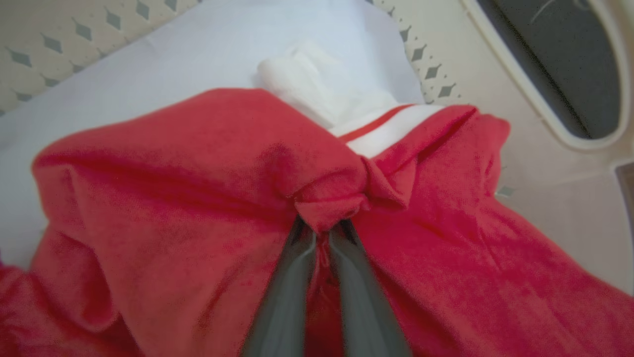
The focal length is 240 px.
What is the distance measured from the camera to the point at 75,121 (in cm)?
10.9

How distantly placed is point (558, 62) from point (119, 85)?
1.221ft

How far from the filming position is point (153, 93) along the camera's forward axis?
0.118 m

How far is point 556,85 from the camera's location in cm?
25.3

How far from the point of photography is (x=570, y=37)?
0.701 feet

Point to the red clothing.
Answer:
[198, 198]

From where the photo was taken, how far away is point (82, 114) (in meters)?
0.110

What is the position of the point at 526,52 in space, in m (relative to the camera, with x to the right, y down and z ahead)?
(0.229, -0.149, 0.258)

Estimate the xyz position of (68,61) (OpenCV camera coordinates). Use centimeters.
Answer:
(-11.4, -5.8, 10.4)

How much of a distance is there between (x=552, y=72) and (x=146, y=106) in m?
0.369

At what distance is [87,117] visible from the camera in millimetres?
111

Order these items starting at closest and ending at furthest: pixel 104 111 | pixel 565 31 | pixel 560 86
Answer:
1. pixel 104 111
2. pixel 565 31
3. pixel 560 86

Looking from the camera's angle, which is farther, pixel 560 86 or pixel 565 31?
pixel 560 86

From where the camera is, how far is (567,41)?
0.717 ft

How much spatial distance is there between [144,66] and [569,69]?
36.4cm

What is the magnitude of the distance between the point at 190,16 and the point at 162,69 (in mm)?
34

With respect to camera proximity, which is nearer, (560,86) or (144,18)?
(144,18)

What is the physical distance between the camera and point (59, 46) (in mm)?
98
